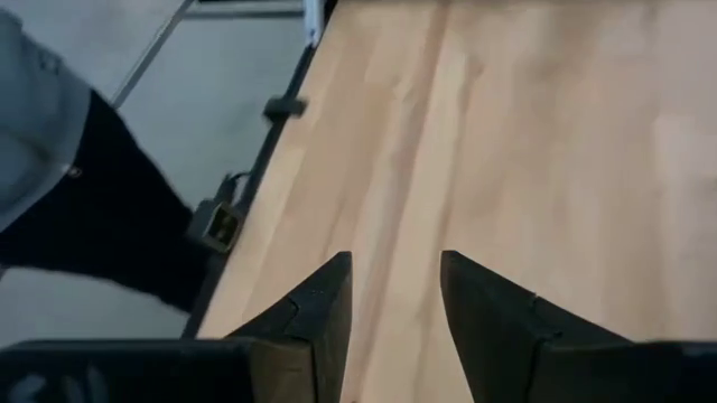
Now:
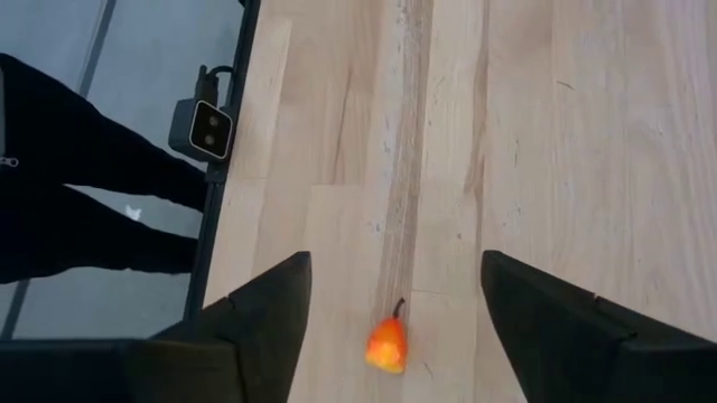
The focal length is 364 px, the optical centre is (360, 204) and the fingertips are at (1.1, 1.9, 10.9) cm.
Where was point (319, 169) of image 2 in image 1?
[304, 276]
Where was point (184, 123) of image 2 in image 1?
[203, 221]
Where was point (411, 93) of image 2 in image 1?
[387, 229]
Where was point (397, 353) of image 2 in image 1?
out of view
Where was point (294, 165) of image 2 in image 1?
[284, 268]
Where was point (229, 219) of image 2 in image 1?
[221, 298]
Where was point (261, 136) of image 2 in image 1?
[262, 237]
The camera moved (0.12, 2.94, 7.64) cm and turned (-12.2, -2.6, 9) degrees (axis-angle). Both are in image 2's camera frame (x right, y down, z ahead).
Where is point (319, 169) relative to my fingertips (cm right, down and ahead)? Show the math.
Match in image 1: (304, 276)
Lens distortion: small
With the camera's turn undone = (304, 276) rotated by (12.2, 2.6, -9) degrees = (327, 204)
Disparity in y = 204 - 169 = 35 px
Pixels from centre = 204 - 204 = 0 px
Depth = (focal length · move down - pixels from centre · move ahead) / disparity = (364 · 2.94 - 0 · 7.64) / 35 = (1070.16 - 0) / 35 = 1070.16 / 35 = 30.6 cm
Right of the camera = (x - centre x) · depth / focal length = (319 - 360) · 30.6 / 364 = -3.4 cm
Down from the camera = (y - centre y) · depth / focal length = (169 - 204) · 30.6 / 364 = -2.9 cm
From the fingertips = (right, down, depth) - fingertips = (-3.4, -2.9, 30.6) - (1.1, 1.9, 10.9) = (-4.5, -4.8, 19.7) cm
Is that point where the fingertips would close? no
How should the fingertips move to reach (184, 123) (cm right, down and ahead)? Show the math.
Match in image 1: (203, 221)
Lens distortion: small
With the camera's turn undone = (203, 221) rotated by (12.2, 2.6, -9) degrees = (220, 167)
Disparity in y = 167 - 123 = 44 px
Pixels from centre = 167 - 204 = -37 px
Depth = (focal length · move down - pixels from centre · move ahead) / disparity = (364 · 2.94 - (-37) · 7.64) / 44 = (1070.16 - (-282.68)) / 44 = 1352.84 / 44 = 30.7 cm
Right of the camera = (x - centre x) · depth / focal length = (184 - 360) · 30.7 / 364 = -14.8 cm
Down from the camera = (y - centre y) · depth / focal length = (123 - 204) · 30.7 / 364 = -6.8 cm
From the fingertips = (right, down, depth) - fingertips = (-14.8, -6.8, 30.7) - (1.1, 1.9, 10.9) = (-15.9, -8.7, 19.8) cm
Is that point where the fingertips would close? no
